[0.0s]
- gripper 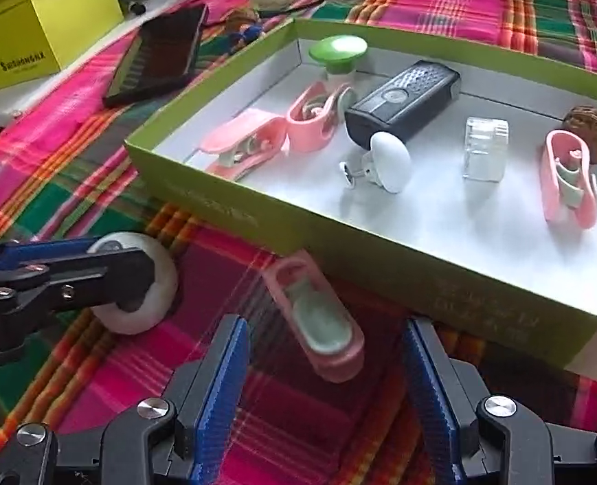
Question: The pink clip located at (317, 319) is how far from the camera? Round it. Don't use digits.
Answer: Thirteen centimetres.

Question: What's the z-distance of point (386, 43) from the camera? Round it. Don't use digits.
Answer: Twenty-three centimetres.

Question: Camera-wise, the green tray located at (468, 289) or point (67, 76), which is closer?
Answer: The green tray located at (468, 289).

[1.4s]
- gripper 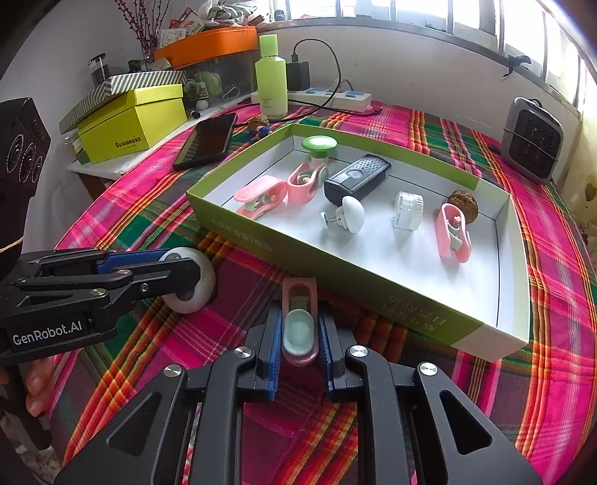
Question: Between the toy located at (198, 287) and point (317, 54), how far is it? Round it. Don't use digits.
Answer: Sixty-four centimetres.

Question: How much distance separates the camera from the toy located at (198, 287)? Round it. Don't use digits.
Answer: Thirteen centimetres.

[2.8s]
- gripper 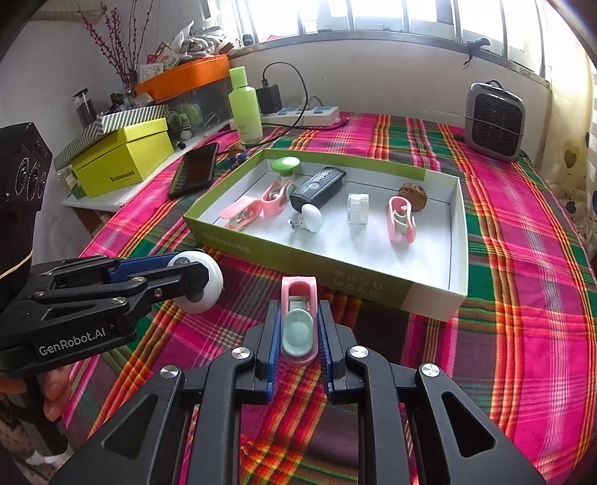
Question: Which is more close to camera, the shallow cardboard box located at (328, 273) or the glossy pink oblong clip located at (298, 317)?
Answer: The glossy pink oblong clip.

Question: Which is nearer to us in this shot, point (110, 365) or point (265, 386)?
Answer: Point (265, 386).

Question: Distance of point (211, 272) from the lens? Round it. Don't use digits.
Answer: Fifteen centimetres.

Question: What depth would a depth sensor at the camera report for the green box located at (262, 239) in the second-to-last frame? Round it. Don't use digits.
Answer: Fourteen centimetres.

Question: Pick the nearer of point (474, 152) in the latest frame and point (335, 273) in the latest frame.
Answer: Point (335, 273) in the latest frame.

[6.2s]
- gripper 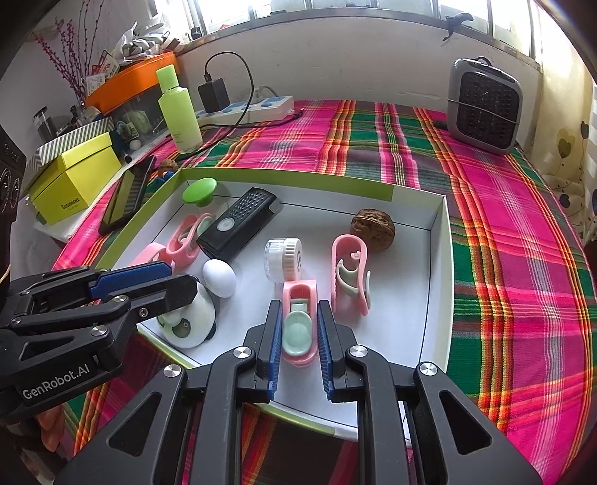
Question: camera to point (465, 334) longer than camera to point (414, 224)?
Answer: No.

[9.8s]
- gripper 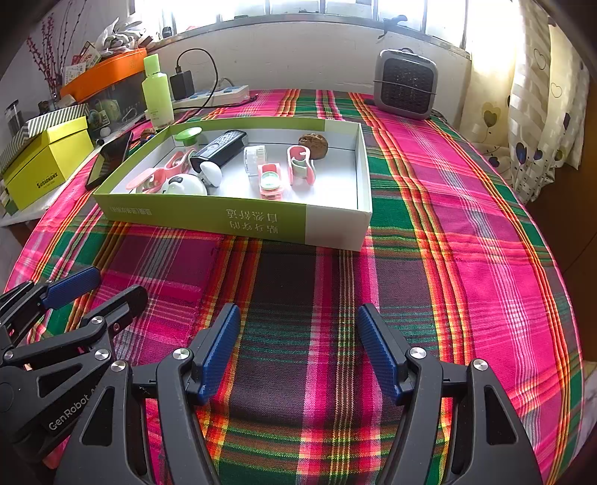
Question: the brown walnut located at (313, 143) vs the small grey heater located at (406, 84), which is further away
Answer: The small grey heater.

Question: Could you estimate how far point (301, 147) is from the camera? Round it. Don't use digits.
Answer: Twenty-one centimetres.

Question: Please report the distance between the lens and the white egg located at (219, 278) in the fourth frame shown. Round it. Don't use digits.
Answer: Thirteen centimetres.

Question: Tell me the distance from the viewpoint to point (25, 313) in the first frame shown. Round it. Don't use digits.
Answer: Ten centimetres.

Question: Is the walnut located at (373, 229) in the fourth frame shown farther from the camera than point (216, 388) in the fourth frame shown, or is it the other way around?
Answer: The walnut located at (373, 229) in the fourth frame shown.

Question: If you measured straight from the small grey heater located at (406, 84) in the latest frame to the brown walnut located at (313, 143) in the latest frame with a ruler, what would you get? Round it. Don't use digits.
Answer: Twenty-eight centimetres.

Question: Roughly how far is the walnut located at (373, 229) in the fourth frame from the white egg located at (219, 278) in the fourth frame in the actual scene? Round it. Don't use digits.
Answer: Ten centimetres.

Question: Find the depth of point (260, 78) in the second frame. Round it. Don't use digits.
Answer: Twenty-nine centimetres.

